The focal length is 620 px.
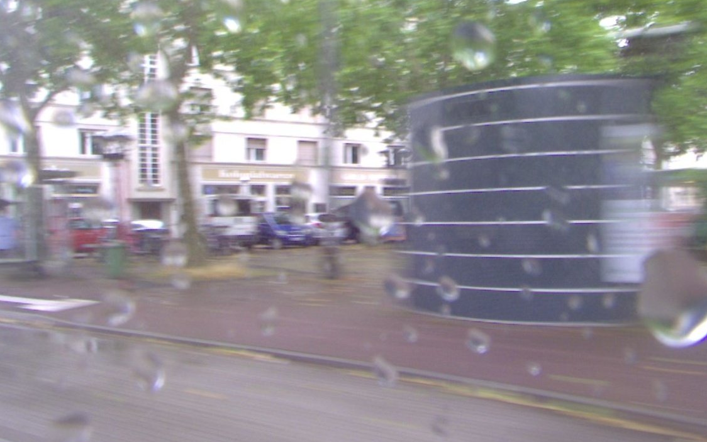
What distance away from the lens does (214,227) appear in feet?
79.6

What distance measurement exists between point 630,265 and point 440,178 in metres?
2.38

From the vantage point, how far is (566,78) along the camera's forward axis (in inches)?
264

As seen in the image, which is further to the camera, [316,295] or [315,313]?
[316,295]

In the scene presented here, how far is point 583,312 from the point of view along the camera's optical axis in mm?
6663

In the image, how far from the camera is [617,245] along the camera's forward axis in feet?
21.8

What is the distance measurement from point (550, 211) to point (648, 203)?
1.19m

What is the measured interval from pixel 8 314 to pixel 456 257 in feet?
25.4

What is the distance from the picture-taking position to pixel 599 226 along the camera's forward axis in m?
6.64

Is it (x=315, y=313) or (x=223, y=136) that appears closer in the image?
(x=315, y=313)

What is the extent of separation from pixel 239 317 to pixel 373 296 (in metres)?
2.32

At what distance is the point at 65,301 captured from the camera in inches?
443

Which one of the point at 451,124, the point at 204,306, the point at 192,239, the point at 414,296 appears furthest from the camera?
the point at 192,239

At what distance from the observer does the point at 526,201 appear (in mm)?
6823

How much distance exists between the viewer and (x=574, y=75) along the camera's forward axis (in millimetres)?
6712

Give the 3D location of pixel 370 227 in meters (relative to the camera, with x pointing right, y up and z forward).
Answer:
(0.78, -0.27, 26.17)

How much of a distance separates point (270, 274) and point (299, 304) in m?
5.29

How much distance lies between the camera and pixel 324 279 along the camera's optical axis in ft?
41.5

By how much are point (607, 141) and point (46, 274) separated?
1384cm

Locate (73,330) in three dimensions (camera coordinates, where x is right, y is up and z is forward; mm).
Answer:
(-4065, -1533, 9281)

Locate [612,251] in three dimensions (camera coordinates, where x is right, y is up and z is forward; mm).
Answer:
(2851, -325, 6614)

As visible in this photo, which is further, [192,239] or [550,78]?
[192,239]

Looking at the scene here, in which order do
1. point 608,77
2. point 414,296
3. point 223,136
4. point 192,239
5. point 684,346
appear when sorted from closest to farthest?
point 684,346, point 608,77, point 414,296, point 192,239, point 223,136
